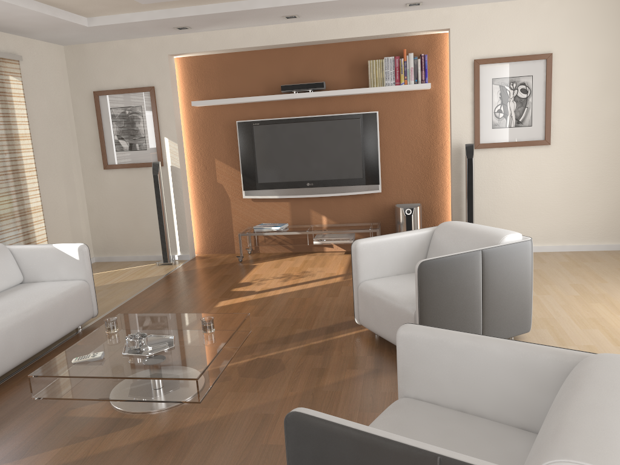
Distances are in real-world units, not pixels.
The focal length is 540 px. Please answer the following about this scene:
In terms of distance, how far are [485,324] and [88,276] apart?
2958 millimetres

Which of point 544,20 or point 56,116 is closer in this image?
point 544,20

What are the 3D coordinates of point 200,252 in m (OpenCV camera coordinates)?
(-1.34, 0.24, 6.55)

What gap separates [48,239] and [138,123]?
5.25 ft

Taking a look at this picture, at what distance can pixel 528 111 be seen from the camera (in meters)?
5.38

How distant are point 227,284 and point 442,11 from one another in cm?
343

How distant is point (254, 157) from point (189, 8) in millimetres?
1741

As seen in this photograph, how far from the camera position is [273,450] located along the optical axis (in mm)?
2443

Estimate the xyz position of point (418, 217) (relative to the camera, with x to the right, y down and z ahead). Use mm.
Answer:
(1162, -165, 5740)

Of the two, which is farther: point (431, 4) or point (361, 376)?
point (431, 4)

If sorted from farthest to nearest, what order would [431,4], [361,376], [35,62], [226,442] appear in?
[35,62]
[431,4]
[361,376]
[226,442]

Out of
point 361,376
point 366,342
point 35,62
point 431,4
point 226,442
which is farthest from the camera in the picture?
point 35,62

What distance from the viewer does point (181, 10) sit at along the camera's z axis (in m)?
4.96

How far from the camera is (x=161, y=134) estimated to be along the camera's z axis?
607 centimetres

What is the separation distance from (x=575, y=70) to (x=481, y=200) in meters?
1.53

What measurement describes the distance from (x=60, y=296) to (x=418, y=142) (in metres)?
3.87

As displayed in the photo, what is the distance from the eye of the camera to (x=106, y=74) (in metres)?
6.03

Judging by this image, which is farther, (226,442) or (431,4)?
(431,4)

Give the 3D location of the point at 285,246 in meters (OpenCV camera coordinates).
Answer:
(-0.29, 0.17, 6.35)

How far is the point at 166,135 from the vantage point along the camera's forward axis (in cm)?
606

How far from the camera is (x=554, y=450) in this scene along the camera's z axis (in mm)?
1196

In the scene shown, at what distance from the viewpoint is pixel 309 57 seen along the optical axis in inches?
231

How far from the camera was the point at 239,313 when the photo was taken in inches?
134
